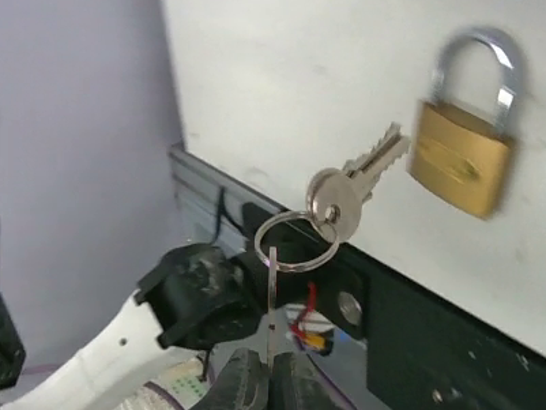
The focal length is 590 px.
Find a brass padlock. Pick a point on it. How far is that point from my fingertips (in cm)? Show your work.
Where the fingertips would meet: at (269, 351), depth ≈ 14.9 cm
Brass padlock: at (464, 146), depth ≈ 33.9 cm
Forward = object depth - fingertip depth = 33.9 - 14.9 = 19.0 cm
Right of the fingertips ≈ 10.8 cm
Down from the fingertips ≈ -9.4 cm
Total distance = sqrt(forward^2 + right^2 + down^2) = sqrt(19.0^2 + 10.8^2 + (-9.4)^2) = 23.8 cm
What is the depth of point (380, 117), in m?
0.413
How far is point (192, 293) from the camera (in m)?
0.494
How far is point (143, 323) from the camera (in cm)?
50.7
